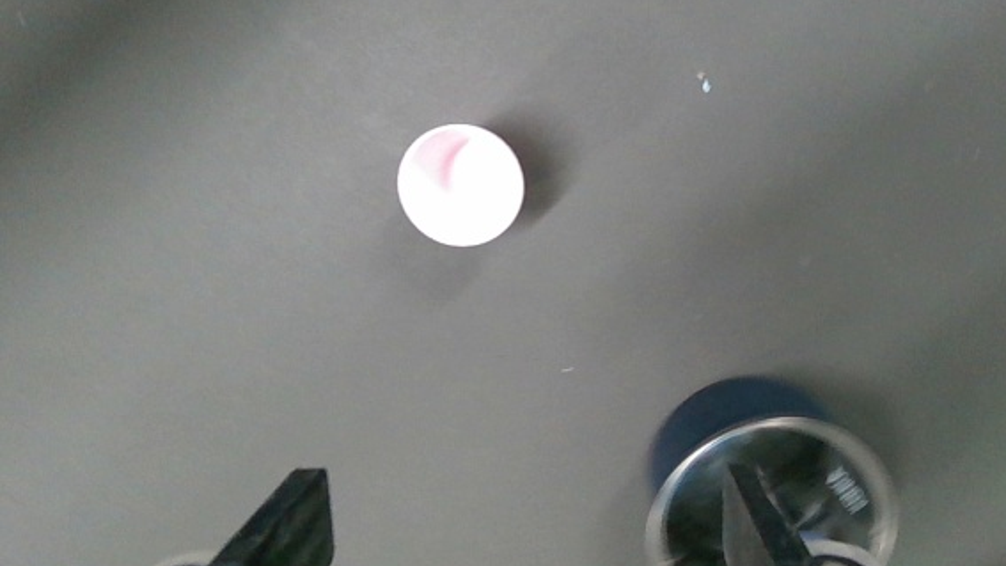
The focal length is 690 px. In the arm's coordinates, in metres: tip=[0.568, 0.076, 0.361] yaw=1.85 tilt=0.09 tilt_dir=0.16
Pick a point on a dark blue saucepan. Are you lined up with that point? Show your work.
Dark blue saucepan: at (708, 419)
Where the gripper would land: (565, 249)
Gap right in the picture ≈ 0.101 m
Gap up in the picture ≈ -0.119 m
Picture right, in the arm's axes = (cos(yaw), sin(yaw)) = (cos(1.85), sin(1.85)) = (-0.276, 0.961)
Picture up, in the arm's axes = (-sin(yaw), cos(yaw)) = (-0.961, -0.276)
Move = gap right * picture right + gap up * picture up = 0.101 * (-0.276, 0.961) + (-0.119) * (-0.961, -0.276) = (0.086, 0.130) m
Goal = tip + move = (0.568, 0.076) + (0.086, 0.130) = (0.654, 0.206) m
Distance to move = sqrt(0.086^2 + 0.130^2) = 0.156 m
Lined up (within 0.02 m)? 0.156 >= 0.02, so no
